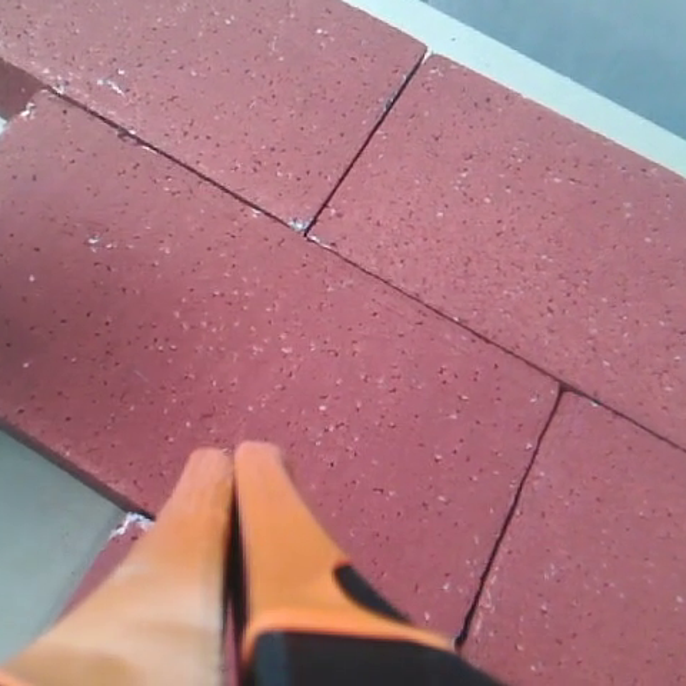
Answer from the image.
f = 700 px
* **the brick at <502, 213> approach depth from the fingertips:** 181 millimeters
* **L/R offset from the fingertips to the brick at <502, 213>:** 108 millimeters to the right
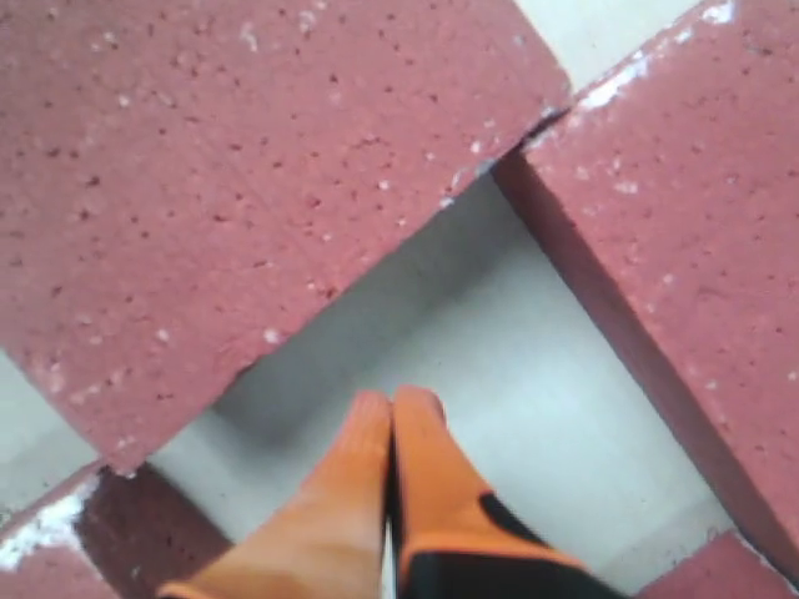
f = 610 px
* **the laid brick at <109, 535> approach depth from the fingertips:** 8 millimeters
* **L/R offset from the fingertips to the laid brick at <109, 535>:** 64 millimeters to the left
